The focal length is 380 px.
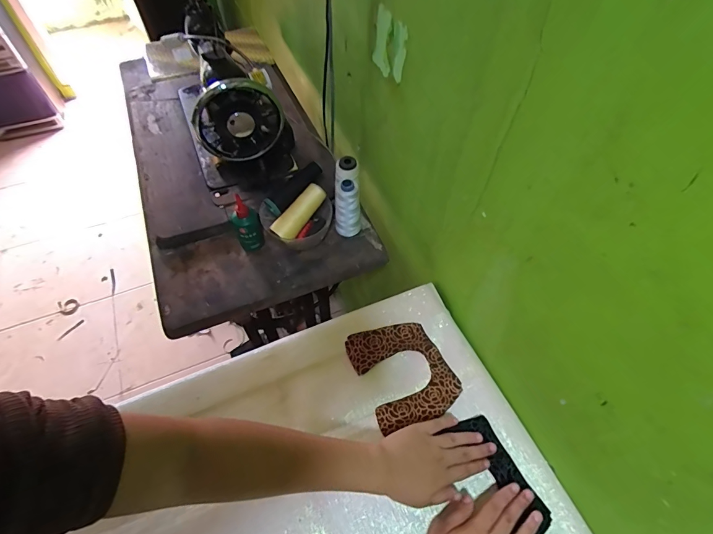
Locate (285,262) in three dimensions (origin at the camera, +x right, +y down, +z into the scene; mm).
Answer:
(-127, -8, 681)

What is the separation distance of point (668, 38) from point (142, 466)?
1.468ft

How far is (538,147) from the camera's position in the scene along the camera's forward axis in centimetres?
34.2

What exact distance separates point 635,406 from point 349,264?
1.467 ft

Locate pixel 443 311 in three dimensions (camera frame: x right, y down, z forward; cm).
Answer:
(14.0, 7.1, 61.5)

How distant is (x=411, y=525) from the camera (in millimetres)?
451

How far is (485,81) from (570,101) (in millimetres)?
104

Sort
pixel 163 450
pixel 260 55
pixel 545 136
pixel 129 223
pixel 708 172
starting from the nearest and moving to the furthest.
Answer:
1. pixel 708 172
2. pixel 163 450
3. pixel 545 136
4. pixel 260 55
5. pixel 129 223

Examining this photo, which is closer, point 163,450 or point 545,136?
point 163,450

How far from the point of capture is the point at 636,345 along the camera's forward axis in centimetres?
31.8

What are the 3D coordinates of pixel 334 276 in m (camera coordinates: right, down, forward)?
(-0.038, 0.017, 0.665)

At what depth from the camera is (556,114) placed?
0.31 metres

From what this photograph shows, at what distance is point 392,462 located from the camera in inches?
15.71

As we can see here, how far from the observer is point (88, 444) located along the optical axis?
0.27m

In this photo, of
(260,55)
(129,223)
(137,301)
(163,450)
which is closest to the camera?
(163,450)

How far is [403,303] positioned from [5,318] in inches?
59.93

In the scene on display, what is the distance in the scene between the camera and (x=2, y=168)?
1746 millimetres

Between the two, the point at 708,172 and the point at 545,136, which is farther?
the point at 545,136

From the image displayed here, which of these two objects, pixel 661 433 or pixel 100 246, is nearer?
pixel 661 433

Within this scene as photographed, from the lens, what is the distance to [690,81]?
0.22m

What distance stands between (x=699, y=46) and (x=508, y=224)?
0.22 m

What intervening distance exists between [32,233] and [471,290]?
1.85 meters

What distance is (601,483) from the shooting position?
16.57 inches
